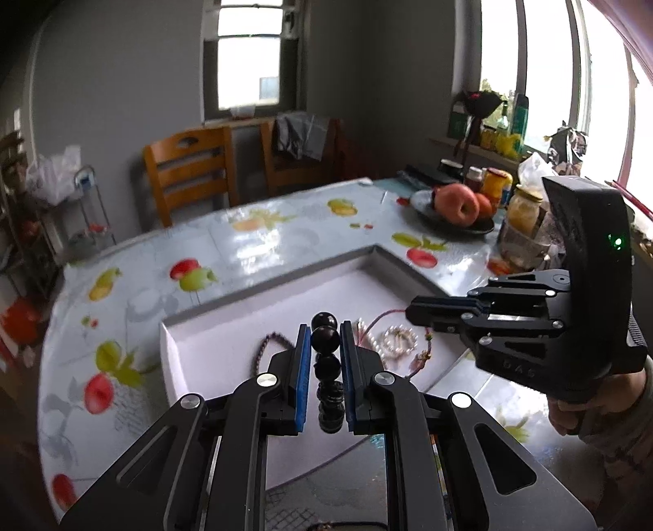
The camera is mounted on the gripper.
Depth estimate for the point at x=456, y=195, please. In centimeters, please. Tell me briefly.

Roughly 42.3 centimeters.

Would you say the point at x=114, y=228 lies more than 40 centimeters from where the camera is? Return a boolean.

true

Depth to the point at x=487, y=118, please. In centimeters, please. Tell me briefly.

Around 75.4 centimeters.

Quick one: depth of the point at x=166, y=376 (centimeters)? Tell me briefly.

Depth: 17.4 centimeters.

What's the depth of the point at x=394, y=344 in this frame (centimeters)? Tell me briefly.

Maybe 25.7 centimeters.

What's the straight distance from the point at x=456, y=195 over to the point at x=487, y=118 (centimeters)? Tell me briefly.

Around 73.1 centimeters.

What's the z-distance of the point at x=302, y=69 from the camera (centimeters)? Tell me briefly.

Estimated at 102.1 centimeters.

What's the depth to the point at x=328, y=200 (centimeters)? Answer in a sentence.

It's roughly 55.8 centimeters from the lens.

